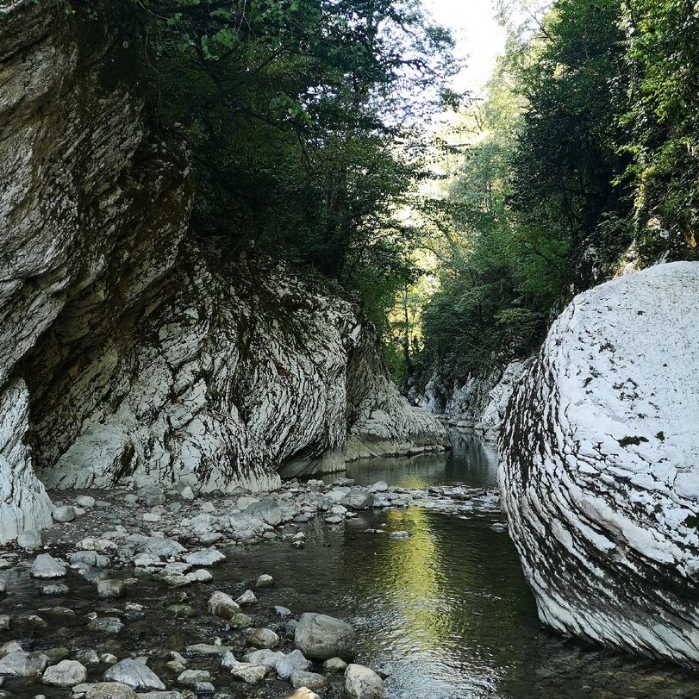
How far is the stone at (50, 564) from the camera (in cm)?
603.5
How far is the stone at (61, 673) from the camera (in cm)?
385.5
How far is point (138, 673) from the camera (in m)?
3.916
